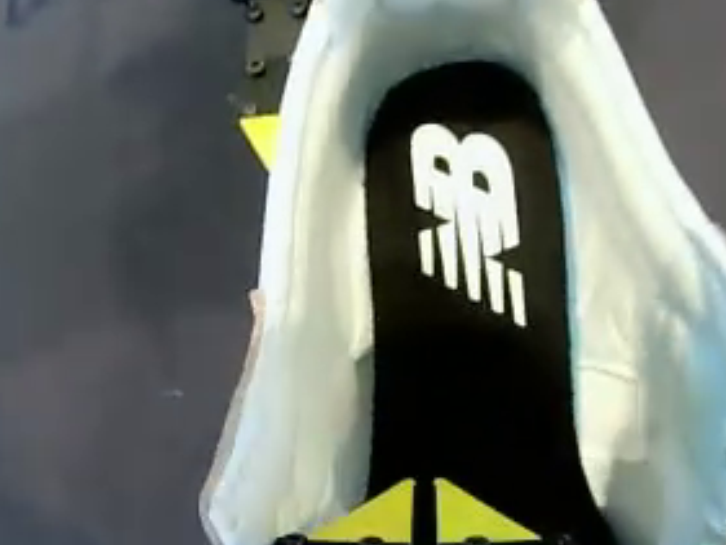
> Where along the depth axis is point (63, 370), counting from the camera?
Around 7.9 inches
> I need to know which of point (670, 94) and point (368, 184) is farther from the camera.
Point (670, 94)
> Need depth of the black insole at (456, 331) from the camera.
Around 5.8 inches
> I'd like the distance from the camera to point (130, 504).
Around 7.3 inches
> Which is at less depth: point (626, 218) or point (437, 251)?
Point (626, 218)
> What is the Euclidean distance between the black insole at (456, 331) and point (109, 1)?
Around 9.4 inches
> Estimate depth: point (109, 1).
Around 9.2 inches
